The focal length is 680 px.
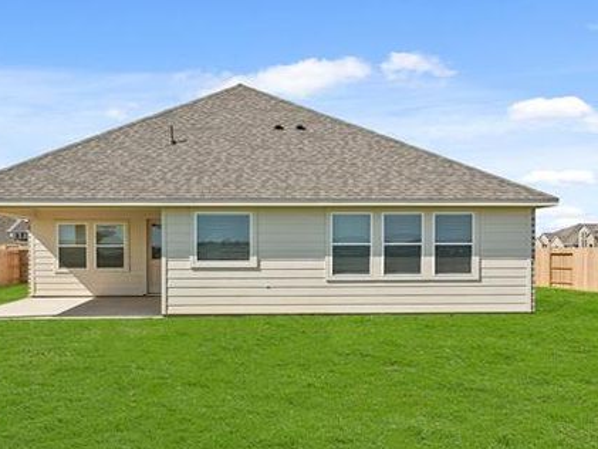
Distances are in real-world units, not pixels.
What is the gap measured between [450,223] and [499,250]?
1.33m

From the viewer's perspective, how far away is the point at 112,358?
10.9 metres

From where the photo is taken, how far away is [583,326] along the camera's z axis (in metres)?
14.6

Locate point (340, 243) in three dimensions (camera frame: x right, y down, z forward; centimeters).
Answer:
(93, 48, 1623)

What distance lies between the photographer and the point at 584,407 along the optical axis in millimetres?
8936

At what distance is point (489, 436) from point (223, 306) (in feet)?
29.2

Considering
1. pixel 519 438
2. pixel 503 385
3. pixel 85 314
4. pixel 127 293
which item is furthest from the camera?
pixel 127 293

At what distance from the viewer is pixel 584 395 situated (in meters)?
9.41

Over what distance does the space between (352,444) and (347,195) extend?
919cm

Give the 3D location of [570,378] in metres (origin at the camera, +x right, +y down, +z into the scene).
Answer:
(3.96, 2.28, 10.23)

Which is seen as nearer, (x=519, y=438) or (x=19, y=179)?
(x=519, y=438)

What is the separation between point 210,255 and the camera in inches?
628

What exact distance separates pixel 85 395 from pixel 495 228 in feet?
36.1

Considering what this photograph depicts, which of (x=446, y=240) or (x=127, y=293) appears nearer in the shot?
(x=446, y=240)

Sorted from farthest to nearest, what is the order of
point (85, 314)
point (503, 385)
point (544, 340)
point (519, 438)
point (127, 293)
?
point (127, 293) > point (85, 314) > point (544, 340) > point (503, 385) > point (519, 438)

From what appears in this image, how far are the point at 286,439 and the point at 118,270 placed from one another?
14.9 m

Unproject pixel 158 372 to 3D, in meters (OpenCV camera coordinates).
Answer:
(-2.14, 2.25, 10.09)

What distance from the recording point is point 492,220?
1664 centimetres

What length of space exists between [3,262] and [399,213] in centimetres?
2053

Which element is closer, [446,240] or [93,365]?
[93,365]

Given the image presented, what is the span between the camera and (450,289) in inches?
645

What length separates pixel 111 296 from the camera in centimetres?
2116

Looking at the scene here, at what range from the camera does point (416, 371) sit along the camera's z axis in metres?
10.5
